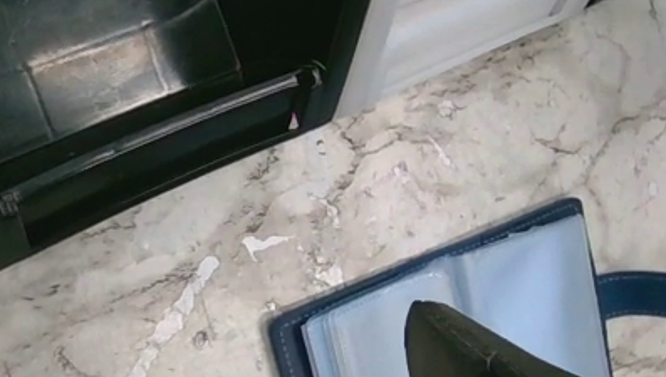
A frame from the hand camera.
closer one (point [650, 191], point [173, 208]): point [173, 208]
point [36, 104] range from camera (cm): 21.7
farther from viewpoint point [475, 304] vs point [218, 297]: point [475, 304]
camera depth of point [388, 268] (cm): 29.0
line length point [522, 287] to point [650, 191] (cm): 10.0
